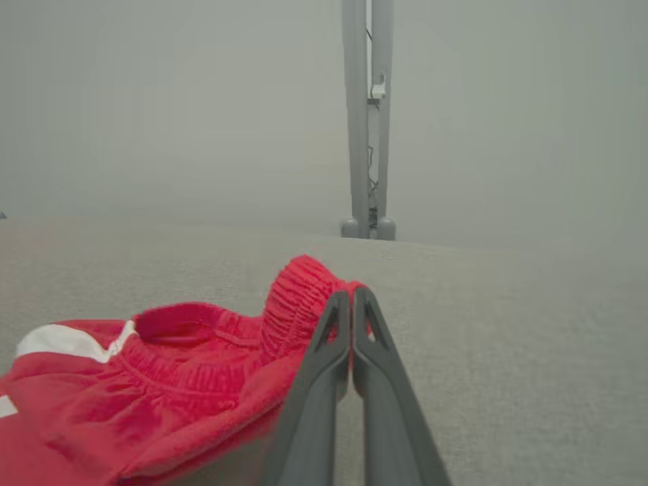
distance camera to pixel <187, 290>:
32.0 cm
sensor-to-pixel <536, 79> distance:
48.8 cm
farther object (pixel <593, 278> | pixel <559, 354>):
Pixel <593, 278>
pixel <427, 174> depth from viewpoint:
60.9 cm
pixel <522, 343> vs pixel <587, 28> nearer:
Pixel <522, 343>
direct distance pixel <427, 174>–pixel <587, 28>:
29.5 cm
